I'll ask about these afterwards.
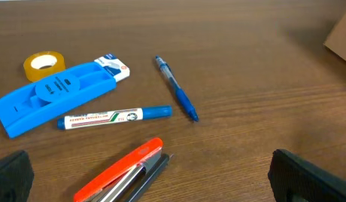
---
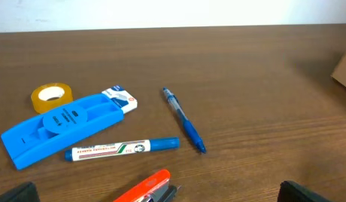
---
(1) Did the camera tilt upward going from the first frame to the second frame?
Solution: Yes.
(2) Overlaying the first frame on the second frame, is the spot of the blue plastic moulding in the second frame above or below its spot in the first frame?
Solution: Below.
